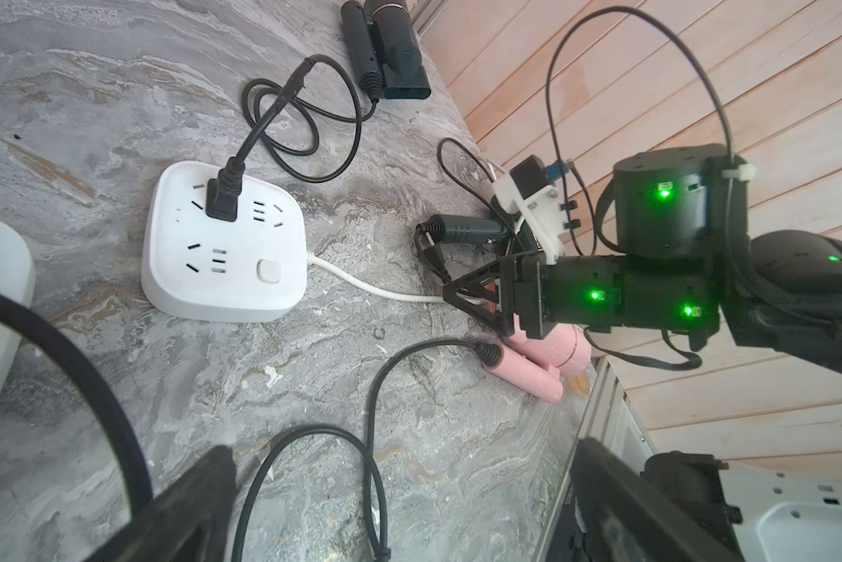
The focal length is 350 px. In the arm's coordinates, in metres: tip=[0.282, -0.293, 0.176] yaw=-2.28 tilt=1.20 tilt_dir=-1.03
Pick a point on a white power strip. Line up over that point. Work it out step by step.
White power strip: at (223, 271)
Where the gripper would land: (225, 491)
Gap right in the picture: about -0.042 m
Gap up in the picture: about 0.105 m
Picture right, in the arm's axes = (cos(yaw), sin(yaw)) = (cos(-2.28), sin(-2.28)) = (-0.651, -0.759)
Picture up, in the arm's axes = (-sin(yaw), cos(yaw)) = (0.759, -0.651)
Move = gap right * picture right + gap up * picture up = -0.042 * (-0.651, -0.759) + 0.105 * (0.759, -0.651) = (0.107, -0.036) m
New position = tip + move = (0.282, -0.293) + (0.107, -0.036) = (0.389, -0.329) m
Distance to move = sqrt(0.107^2 + (-0.036)^2) = 0.113 m
Lined up to begin with (within 0.02 m)? 0.113 >= 0.02, so no
